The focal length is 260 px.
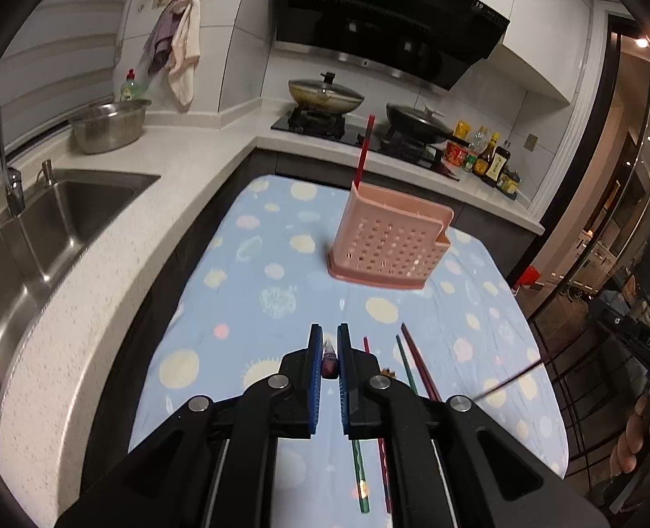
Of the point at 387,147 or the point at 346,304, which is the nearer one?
the point at 346,304

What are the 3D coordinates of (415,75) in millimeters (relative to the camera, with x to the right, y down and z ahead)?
(434, -913, 958)

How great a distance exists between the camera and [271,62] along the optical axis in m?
0.992

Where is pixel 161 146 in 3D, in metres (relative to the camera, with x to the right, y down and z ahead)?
(-0.428, -0.306, 0.534)

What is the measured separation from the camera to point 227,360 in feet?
0.884

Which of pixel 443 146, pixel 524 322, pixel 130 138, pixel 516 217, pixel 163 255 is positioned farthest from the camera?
pixel 443 146

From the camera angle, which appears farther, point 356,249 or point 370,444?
point 356,249

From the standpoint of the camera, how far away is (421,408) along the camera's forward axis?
2.45 inches

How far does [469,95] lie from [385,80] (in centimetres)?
48.9

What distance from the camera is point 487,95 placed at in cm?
102.6

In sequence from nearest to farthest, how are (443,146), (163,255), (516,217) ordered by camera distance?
(163,255) < (516,217) < (443,146)

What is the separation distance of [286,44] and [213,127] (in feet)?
2.122

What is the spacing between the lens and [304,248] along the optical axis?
0.450m

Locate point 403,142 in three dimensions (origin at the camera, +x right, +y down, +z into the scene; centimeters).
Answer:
(33.8, -52.8, 101.2)

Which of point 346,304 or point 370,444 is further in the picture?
point 346,304

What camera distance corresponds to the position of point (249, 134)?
2.334 ft

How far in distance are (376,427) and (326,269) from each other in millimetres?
369

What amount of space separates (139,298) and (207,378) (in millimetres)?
131

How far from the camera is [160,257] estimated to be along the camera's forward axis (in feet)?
1.000

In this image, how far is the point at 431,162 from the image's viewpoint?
97.8cm

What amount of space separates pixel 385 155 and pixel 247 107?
0.608 m

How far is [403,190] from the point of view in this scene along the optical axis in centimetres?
85.7

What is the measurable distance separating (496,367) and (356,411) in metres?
0.422
